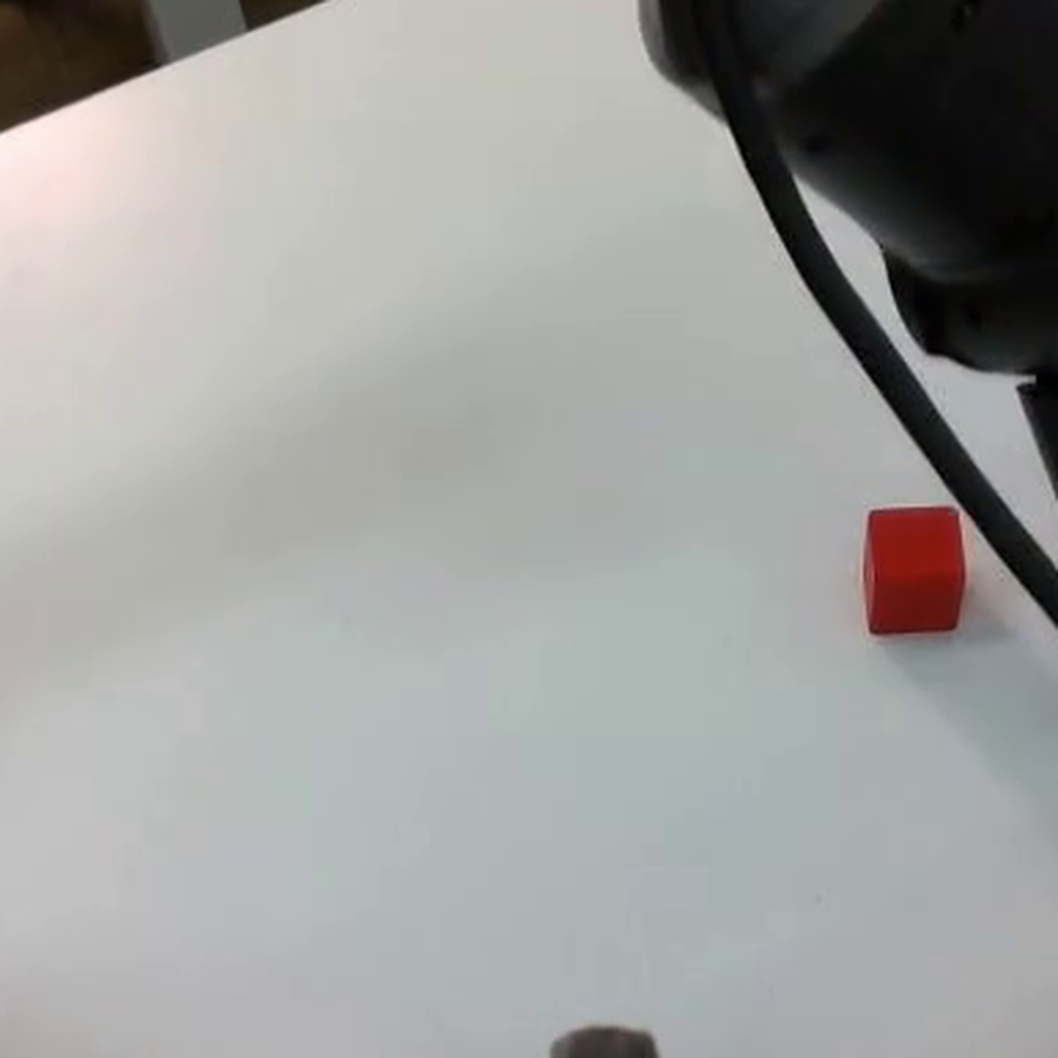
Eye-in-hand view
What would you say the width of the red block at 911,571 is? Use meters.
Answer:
0.030 meters
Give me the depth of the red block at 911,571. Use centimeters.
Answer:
53.0 centimeters
